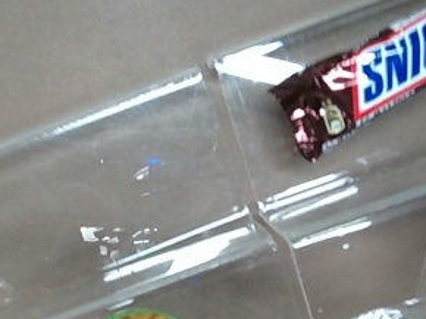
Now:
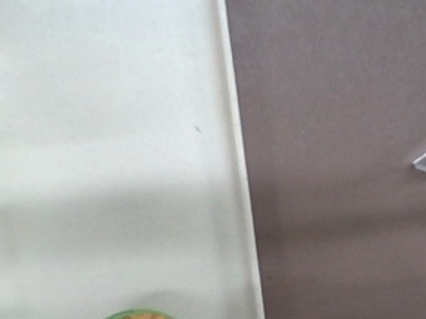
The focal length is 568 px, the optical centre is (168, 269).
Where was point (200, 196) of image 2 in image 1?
out of view
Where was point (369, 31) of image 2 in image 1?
out of view
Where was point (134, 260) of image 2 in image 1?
out of view
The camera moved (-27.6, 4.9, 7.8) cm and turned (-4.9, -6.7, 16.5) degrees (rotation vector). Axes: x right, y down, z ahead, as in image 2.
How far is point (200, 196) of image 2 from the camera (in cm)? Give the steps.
Match in image 1: out of view, so can't triangulate
Depth by eye ~ 26.1 cm
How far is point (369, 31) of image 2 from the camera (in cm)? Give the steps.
Match in image 1: out of view, so can't triangulate
Depth by eye ~ 24.1 cm
